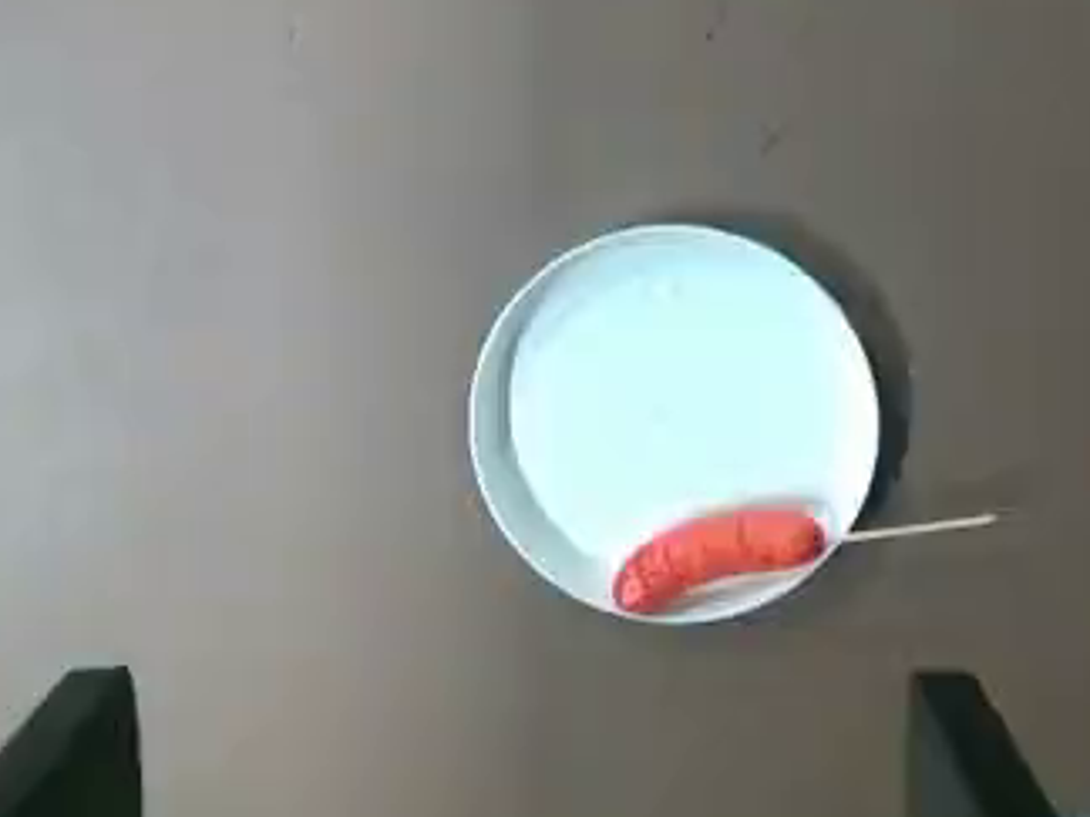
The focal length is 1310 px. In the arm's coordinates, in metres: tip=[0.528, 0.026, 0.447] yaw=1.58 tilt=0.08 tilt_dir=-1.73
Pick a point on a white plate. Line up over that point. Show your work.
White plate: pixel (671, 374)
Where the gripper would land: (663, 249)
Error right in the picture ≈ 0.002 m
Error up in the picture ≈ -0.058 m
Picture right, in the arm's axes = (cos(yaw), sin(yaw)) = (cos(1.58), sin(1.58)) = (-0.009, 1.000)
Picture up, in the arm's axes = (-sin(yaw), cos(yaw)) = (-1.000, -0.009)
Move = error right × picture right + error up × picture up = 0.002 × (-0.009, 1.000) + (-0.058) × (-1.000, -0.009) = (0.058, 0.003) m
Goal = tip + move = (0.528, 0.026) + (0.058, 0.003) = (0.586, 0.029) m
Length of the move = √(0.058² + 0.003²) = 0.058 m
Lined up before the move (within 0.02 m)? 0.058 ≥ 0.02, so no
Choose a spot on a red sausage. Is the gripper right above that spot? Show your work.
Red sausage: pixel (708, 549)
Where the gripper would land: (663, 249)
Error right in the picture ≈ 0.020 m
Error up in the picture ≈ -0.134 m
Picture right, in the arm's axes = (cos(yaw), sin(yaw)) = (cos(1.58), sin(1.58)) = (-0.009, 1.000)
Picture up, in the arm's axes = (-sin(yaw), cos(yaw)) = (-1.000, -0.009)
Move = error right × picture right + error up × picture up = 0.020 × (-0.009, 1.000) + (-0.134) × (-1.000, -0.009) = (0.134, 0.021) m
Goal = tip + move = (0.528, 0.026) + (0.134, 0.021) = (0.662, 0.047) m
Length of the move = √(0.134² + 0.021²) = 0.136 m
Lined up (within 0.02 m)? 0.136 ≥ 0.02, so no
